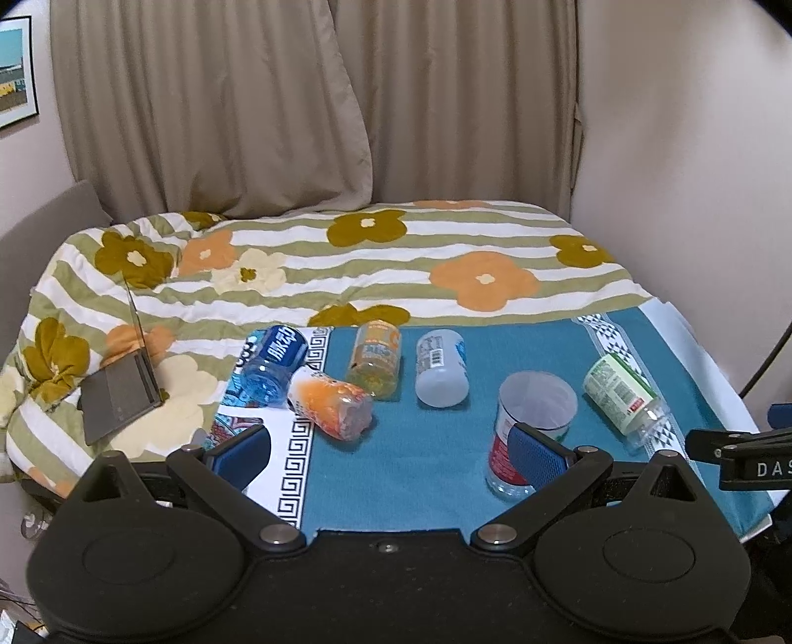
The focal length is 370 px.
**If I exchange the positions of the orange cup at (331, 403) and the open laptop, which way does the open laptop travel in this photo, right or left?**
right

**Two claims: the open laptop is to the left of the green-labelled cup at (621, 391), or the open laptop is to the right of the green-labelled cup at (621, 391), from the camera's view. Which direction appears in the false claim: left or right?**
right

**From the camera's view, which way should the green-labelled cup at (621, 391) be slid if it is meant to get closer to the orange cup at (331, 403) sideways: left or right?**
left

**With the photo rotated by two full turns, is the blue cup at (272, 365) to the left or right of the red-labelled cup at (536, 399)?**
left

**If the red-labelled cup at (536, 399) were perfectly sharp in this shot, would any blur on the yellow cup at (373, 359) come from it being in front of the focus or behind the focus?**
behind the focus

